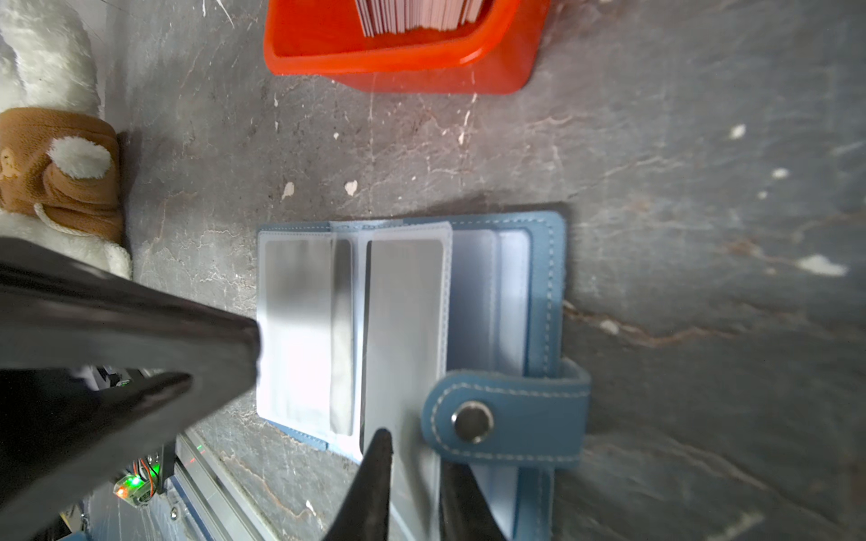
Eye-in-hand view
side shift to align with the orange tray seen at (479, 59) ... right: 0.6 inches
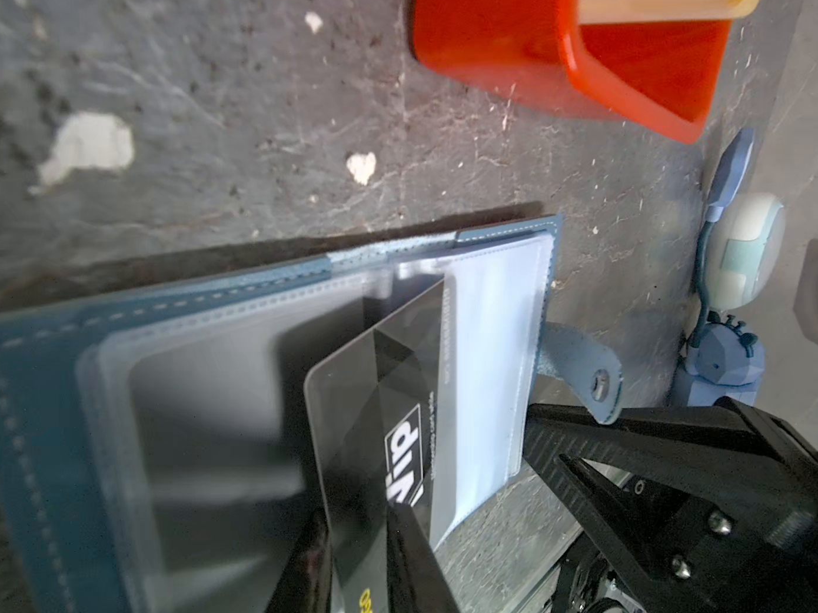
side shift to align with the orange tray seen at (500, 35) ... right: 1.0 inches
